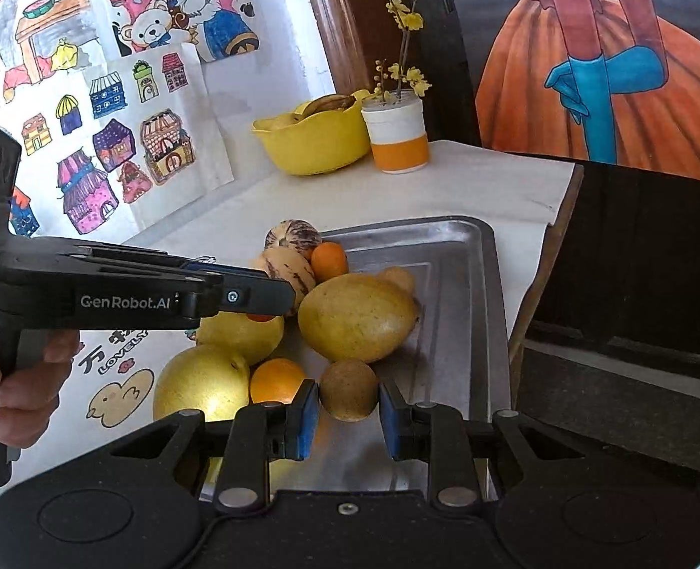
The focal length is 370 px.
Estimate how far from the lens the tray at (465, 275) is. -> ~10.4 inches
Estimate how far from the lens point (530, 61) is. -> ~22.5 inches
Estimate how far from the lens the large yellow melon at (357, 318) is. -> ~7.8 inches
Estimate how far from the lens point (352, 47) is. -> ~21.8 inches
Estimate how far from the lens the brown fruit at (348, 389) is. -> ~5.3 inches
Estimate how far from the lens point (552, 169) is. -> ~16.0 inches
